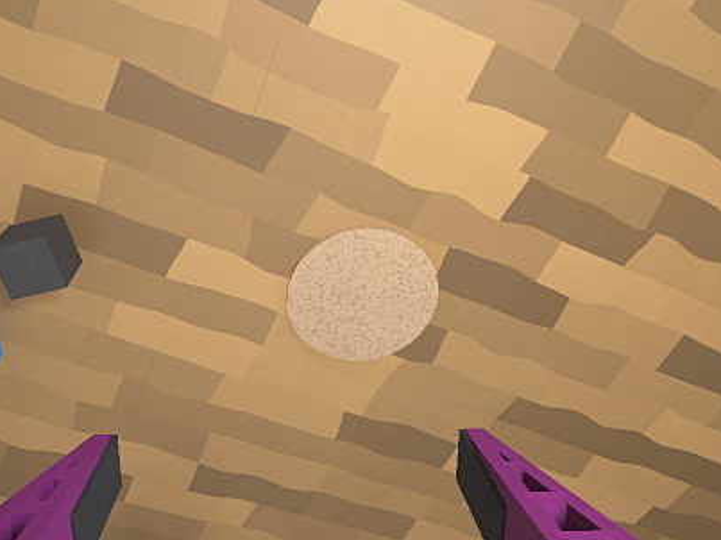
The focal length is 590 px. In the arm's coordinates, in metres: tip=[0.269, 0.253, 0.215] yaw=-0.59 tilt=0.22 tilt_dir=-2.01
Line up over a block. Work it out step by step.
Block: at (34, 256)
Going straight down, the gripper lands at: (273, 168)
Gap right in the image ≈ -0.128 m
Gap up in the image ≈ -0.037 m
Image right, in the arm's axes = (cos(yaw), sin(yaw)) = (cos(-0.59), sin(-0.59)) = (0.831, -0.556)
Image up, in the arm's axes = (-sin(yaw), cos(yaw)) = (0.556, 0.831)
Move = gap right × image right + gap up × image up = -0.128 × (0.831, -0.556) + (-0.037) × (0.556, 0.831) = (-0.127, 0.040) m
Target = tip + move = (0.269, 0.253) + (-0.127, 0.040) = (0.142, 0.293) m
Length of the move = √((-0.127)² + 0.040²) = 0.133 m
Lined up already (within 0.02 m)? 0.133 ≥ 0.02, so no
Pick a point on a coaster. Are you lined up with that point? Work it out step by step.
Coaster: at (362, 294)
Going straight down, the gripper lands at: (273, 168)
Gap right in the image ≈ 0.055 m
Gap up in the image ≈ -0.081 m
Image right, in the arm's axes = (cos(yaw), sin(yaw)) = (cos(-0.59), sin(-0.59)) = (0.831, -0.556)
Image up, in the arm's axes = (-sin(yaw), cos(yaw)) = (0.556, 0.831)
Move = gap right × image right + gap up × image up = 0.055 × (0.831, -0.556) + (-0.081) × (0.556, 0.831) = (0.001, -0.098) m
Target = tip + move = (0.269, 0.253) + (0.001, -0.098) = (0.270, 0.155) m
Length of the move = √(0.001² + (-0.098)²) = 0.098 m
Lined up (within 0.02 m)? 0.098 ≥ 0.02, so no
